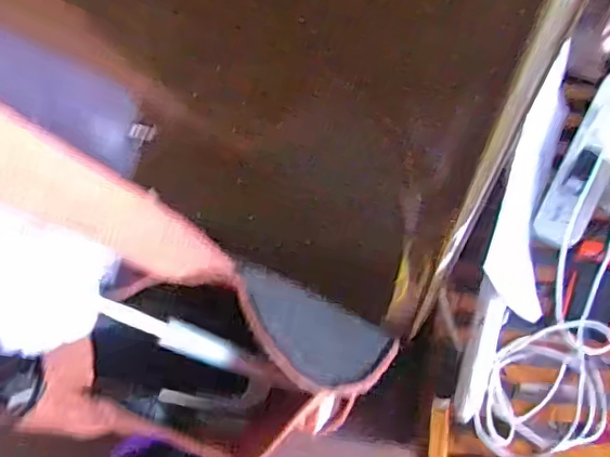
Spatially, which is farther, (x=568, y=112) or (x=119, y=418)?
(x=568, y=112)

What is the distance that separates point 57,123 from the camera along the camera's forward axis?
0.302 m

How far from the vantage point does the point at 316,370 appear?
1.023 ft

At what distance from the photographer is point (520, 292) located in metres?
0.724

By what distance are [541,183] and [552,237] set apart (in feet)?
0.250

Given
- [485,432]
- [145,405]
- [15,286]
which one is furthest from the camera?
[485,432]

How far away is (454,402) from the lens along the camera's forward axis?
0.672 metres

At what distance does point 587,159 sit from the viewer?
0.691 m

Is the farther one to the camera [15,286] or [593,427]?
[593,427]

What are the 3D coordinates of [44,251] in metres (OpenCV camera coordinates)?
(-0.115, 0.012, 0.293)

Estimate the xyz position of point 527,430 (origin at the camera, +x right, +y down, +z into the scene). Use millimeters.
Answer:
(260, 237, 665)

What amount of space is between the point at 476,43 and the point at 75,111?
0.734 metres

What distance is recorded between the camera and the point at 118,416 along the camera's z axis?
0.364m

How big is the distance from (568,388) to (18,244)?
23.61 inches

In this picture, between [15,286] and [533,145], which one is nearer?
[15,286]

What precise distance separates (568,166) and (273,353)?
1.866 ft

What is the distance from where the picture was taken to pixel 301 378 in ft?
0.989

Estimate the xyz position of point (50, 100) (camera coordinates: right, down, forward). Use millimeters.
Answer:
(-112, -57, 297)

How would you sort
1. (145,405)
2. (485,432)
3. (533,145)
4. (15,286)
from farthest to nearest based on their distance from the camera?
1. (533,145)
2. (485,432)
3. (145,405)
4. (15,286)

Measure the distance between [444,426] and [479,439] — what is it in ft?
0.145

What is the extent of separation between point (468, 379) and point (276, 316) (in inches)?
16.97

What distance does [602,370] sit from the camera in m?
0.672

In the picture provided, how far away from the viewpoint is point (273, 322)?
0.300 metres
